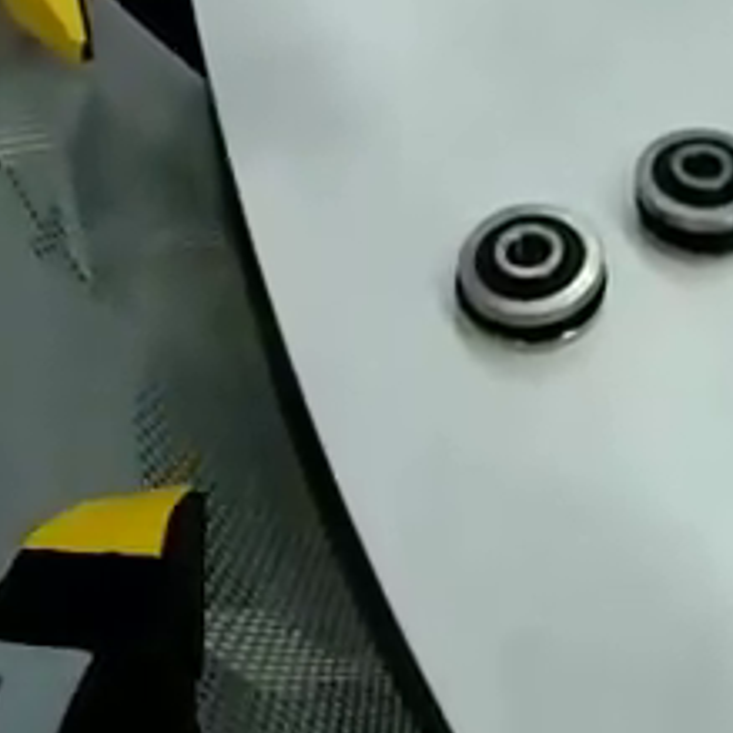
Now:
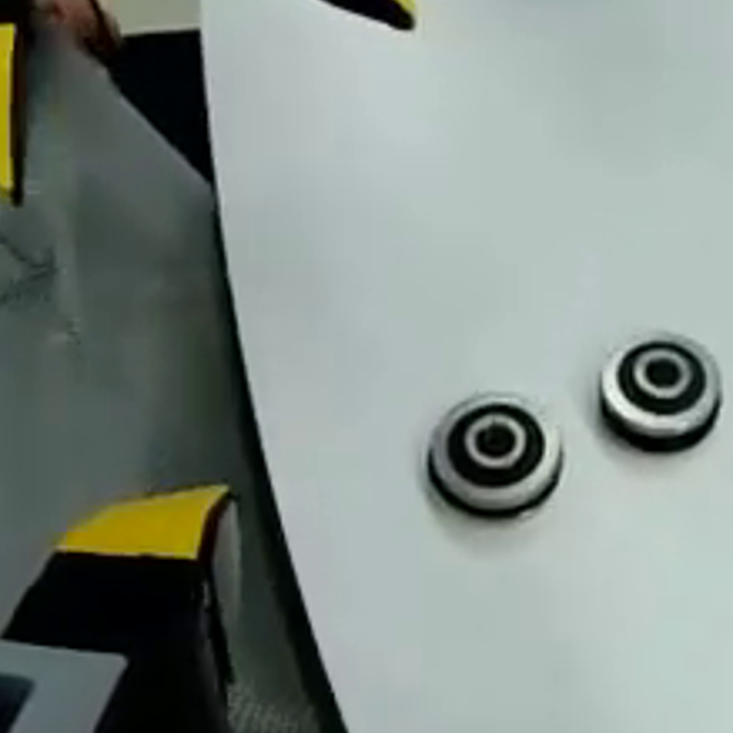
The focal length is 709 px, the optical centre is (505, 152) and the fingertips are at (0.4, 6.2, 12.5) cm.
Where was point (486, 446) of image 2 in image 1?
[519, 258]
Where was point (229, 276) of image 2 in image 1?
[227, 156]
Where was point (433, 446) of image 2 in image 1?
[460, 267]
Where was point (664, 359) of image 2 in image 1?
[703, 153]
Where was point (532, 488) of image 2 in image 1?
[572, 301]
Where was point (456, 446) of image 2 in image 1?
[486, 261]
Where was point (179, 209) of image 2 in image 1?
[173, 107]
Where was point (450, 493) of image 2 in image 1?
[482, 316]
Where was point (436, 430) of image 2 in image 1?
[463, 249]
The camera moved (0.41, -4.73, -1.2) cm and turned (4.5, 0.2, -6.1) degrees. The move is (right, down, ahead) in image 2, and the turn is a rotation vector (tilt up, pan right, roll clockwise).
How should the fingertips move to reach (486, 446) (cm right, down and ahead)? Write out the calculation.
Match in image 1: (519, 258)
Lens distortion: too large to triangulate
Estimated depth ≈ 21.1 cm
Right of the camera ≈ -0.6 cm
Down from the camera ≈ 9.3 cm
Offset = (right, down, depth) − fingertips = (-0.6, 9.3, 21.1) − (0.4, 6.2, 12.5) = (-1.0, 3.1, 8.6) cm
If I closed now, would that point be between the fingertips? no
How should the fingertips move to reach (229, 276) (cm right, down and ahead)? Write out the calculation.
Match in image 1: (227, 156)
Lens distortion: too large to triangulate
Estimated depth ≈ 29.8 cm
Right of the camera ≈ -12.4 cm
Down from the camera ≈ 5.6 cm
Offset = (right, down, depth) − fingertips = (-12.4, 5.6, 29.8) − (0.4, 6.2, 12.5) = (-12.8, -0.6, 17.3) cm
If I closed now, would that point be between the fingertips? no
